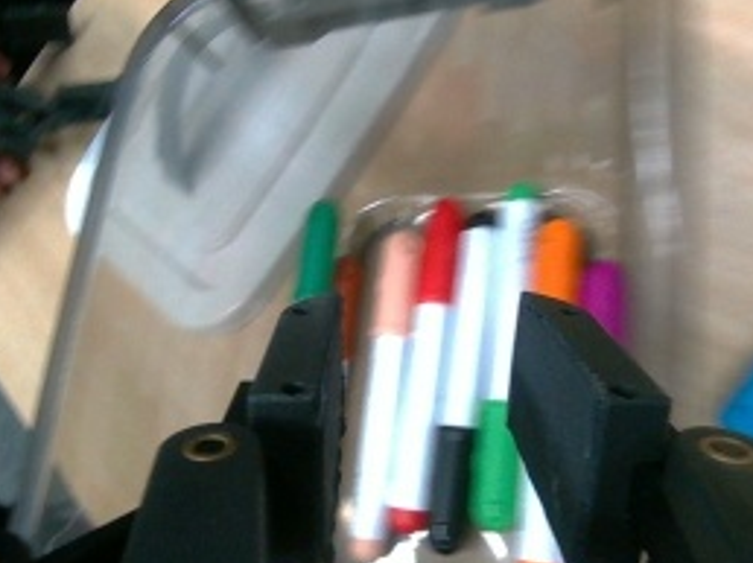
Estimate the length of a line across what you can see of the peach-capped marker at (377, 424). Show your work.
Real span ≈ 13.8 cm
Opposite edges: (361, 559), (401, 228)
Span in the image = sqrt((401 - 361)^2 + (559 - 228)^2) = 333 px
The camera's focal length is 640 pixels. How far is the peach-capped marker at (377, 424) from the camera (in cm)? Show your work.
Distance = focal length * real span / span in the image = 640 * 13.8 / 333 = 26.5 cm
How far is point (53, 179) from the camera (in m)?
0.415
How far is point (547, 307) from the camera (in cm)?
10.0
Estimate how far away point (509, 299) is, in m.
0.245
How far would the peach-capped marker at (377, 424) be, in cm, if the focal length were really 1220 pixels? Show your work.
Distance = focal length * real span / span in the image = 1220 * 13.8 / 333 = 50.6 cm
